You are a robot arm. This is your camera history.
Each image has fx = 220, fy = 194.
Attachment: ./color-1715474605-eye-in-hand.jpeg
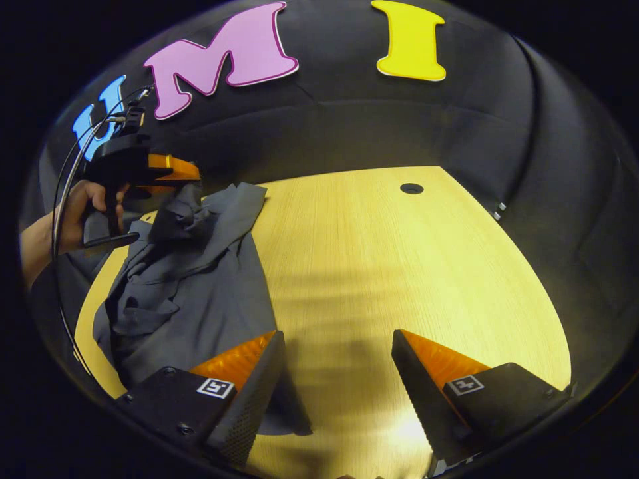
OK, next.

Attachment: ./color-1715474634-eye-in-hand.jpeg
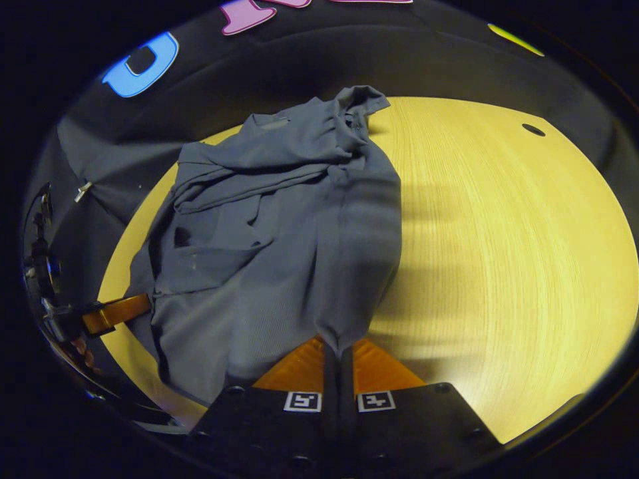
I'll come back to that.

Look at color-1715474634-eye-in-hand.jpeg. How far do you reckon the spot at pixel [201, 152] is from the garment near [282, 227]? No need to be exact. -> About 296 millimetres
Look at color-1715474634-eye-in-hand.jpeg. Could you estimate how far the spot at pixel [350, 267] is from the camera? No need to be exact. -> About 157 millimetres
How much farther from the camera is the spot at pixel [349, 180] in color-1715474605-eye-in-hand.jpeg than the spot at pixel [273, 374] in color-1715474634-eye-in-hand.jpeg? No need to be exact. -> 420 millimetres
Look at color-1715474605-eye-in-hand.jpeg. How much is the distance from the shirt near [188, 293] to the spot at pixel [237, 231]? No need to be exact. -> About 161 millimetres
